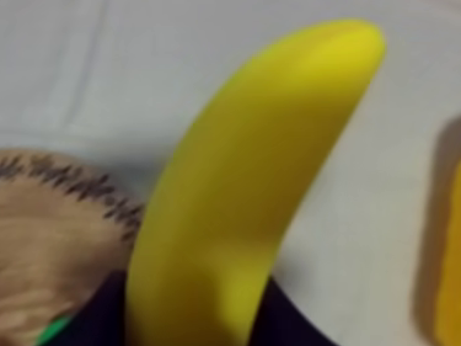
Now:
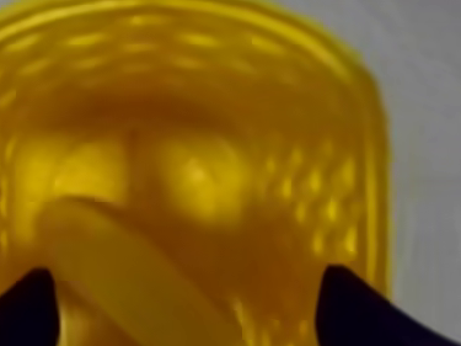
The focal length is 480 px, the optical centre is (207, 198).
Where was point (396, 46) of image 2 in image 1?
out of view
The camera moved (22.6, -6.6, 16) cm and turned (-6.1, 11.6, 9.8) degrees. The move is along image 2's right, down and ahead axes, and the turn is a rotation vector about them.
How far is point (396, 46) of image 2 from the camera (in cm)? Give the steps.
Match in image 1: out of view, so can't triangulate
Estimated depth ≈ 29.9 cm
